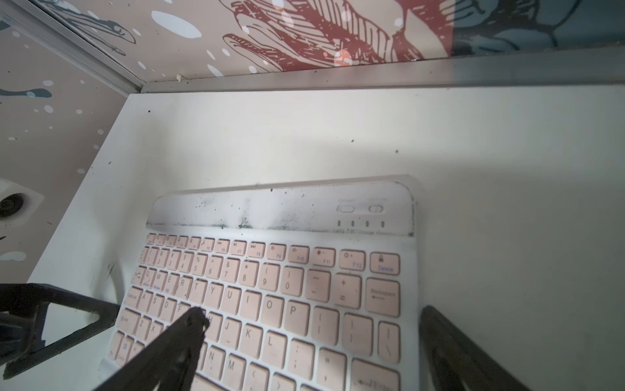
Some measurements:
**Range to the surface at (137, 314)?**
It's 181mm away.

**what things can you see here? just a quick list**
keyboard, white table, patterned wall, black gripper fingers

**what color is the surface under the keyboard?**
it's white.

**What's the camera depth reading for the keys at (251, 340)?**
Somewhere near 126mm.

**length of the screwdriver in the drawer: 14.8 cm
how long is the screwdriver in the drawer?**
14.8 cm

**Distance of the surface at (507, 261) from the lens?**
It's 88mm away.

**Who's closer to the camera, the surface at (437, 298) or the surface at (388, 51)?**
The surface at (437, 298) is nearer.

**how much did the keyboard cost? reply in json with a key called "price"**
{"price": "can't tell from the photo"}

